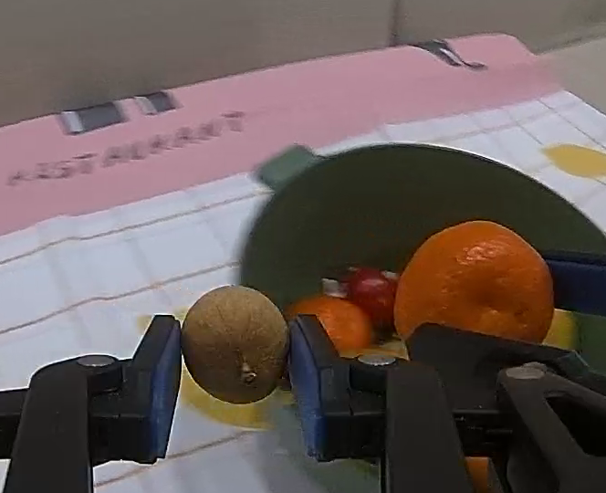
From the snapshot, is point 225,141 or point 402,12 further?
point 402,12

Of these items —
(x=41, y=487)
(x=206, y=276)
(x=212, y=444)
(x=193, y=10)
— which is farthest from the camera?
(x=193, y=10)

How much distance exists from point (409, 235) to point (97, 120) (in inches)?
9.51

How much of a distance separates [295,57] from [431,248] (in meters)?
0.409

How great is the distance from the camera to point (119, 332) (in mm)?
336

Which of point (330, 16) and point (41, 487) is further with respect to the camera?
point (330, 16)

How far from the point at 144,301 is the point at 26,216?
9.9 cm

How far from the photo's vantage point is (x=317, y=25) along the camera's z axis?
21.92 inches

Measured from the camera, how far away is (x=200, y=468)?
0.293 meters

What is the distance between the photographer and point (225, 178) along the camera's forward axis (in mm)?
435

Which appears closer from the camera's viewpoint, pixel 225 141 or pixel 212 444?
pixel 212 444

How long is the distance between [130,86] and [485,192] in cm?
28.6

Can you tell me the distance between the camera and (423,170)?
35.2 centimetres

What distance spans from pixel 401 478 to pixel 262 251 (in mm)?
224

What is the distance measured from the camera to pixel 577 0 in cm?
69.4

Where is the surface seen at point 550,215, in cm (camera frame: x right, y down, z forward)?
(13.1, -1.4, 34.3)

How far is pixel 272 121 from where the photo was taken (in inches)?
18.89

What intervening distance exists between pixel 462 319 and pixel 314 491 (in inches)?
5.97

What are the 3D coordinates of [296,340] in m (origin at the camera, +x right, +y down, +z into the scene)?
(-0.001, 0.020, 0.142)

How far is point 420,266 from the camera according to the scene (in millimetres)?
186

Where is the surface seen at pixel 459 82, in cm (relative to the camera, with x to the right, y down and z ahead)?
(13.2, -13.3, 54.6)

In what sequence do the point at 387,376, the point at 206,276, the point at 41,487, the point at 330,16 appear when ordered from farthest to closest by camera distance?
the point at 330,16 > the point at 206,276 > the point at 387,376 > the point at 41,487

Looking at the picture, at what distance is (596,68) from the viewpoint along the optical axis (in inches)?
25.82
